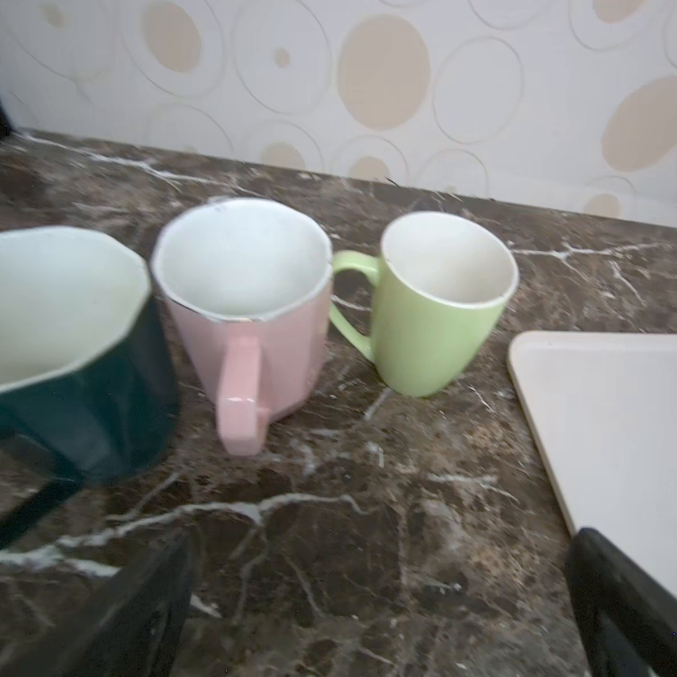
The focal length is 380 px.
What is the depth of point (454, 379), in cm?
30.2
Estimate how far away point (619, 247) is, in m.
0.47
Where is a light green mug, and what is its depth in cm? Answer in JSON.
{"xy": [433, 314], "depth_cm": 20.7}
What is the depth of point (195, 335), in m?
0.17
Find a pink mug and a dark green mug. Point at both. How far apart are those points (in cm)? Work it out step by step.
Pink mug: at (251, 325), depth ≈ 16.3 cm
Dark green mug: at (32, 349), depth ≈ 18.9 cm
Difference in the image plane ≈ 11.8 cm
Depth difference = 18.9 − 16.3 = 2.6 cm
Total distance = √(difference in the image plane² + depth difference²) = √(11.8² + 2.6²) = 12.1 cm
